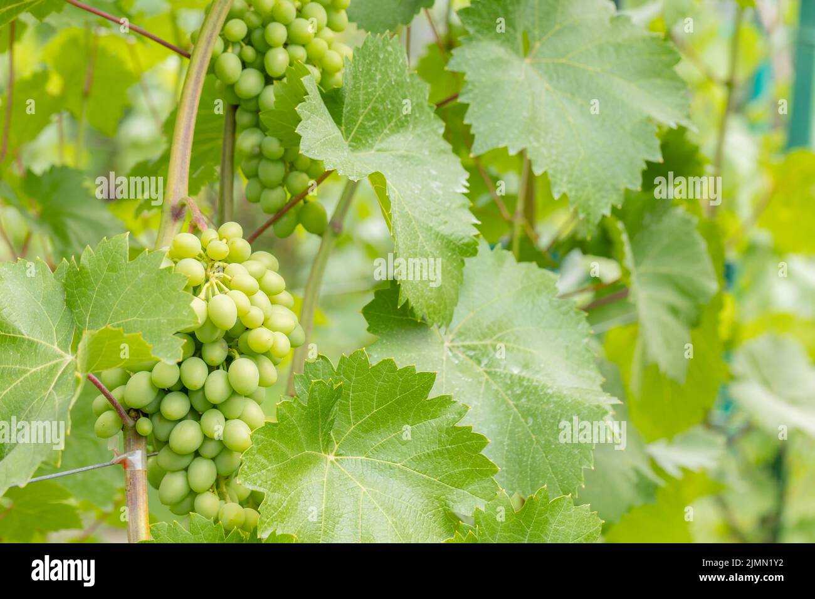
Q: Set the gripper width for the grape stem at column 318, row 277: how wide is it? (in mm)
A: 8
Q: Estimate the actual length of the grape leaf at column 402, row 160. (in mm)
A: 152
Q: How long is the bunch of green grapes at column 210, row 376, measured along its longest visible side? (in mm)
A: 142
Q: Estimate depth: the grape leaf at column 402, row 160. (in mm)
A: 645
